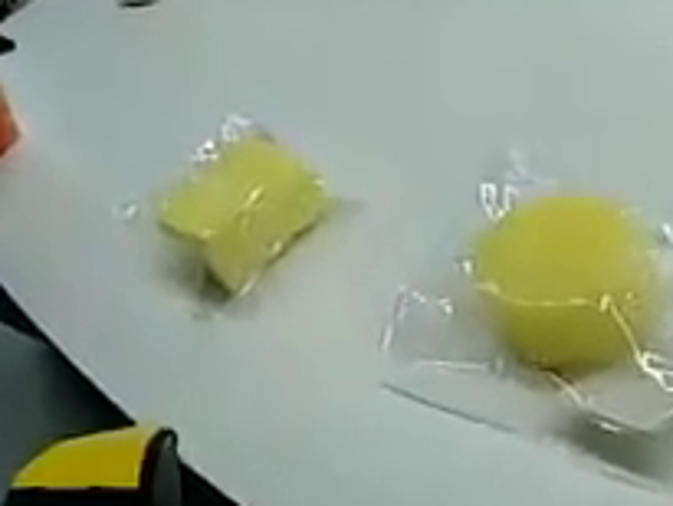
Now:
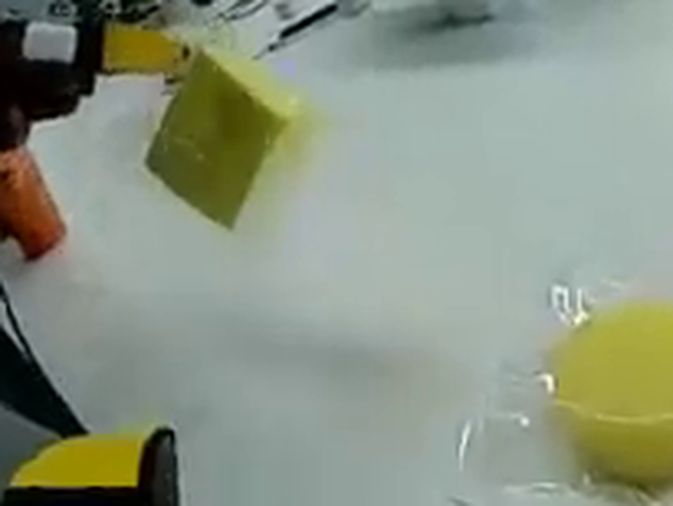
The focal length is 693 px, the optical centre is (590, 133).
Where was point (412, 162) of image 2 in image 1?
[357, 67]
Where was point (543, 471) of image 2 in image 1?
[460, 352]
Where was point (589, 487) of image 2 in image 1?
[502, 369]
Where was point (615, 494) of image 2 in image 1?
[528, 377]
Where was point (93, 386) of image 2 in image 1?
[37, 281]
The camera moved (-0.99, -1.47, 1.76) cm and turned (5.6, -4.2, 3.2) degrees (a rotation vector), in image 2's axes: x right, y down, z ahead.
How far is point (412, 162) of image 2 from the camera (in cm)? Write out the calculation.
In image 1: (357, 67)
Lens distortion: too large to triangulate
Depth by eye: about 55.8 cm
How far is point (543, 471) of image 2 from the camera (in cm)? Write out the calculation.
In image 1: (460, 352)
Lens distortion: too large to triangulate
Depth by eye: about 27.7 cm
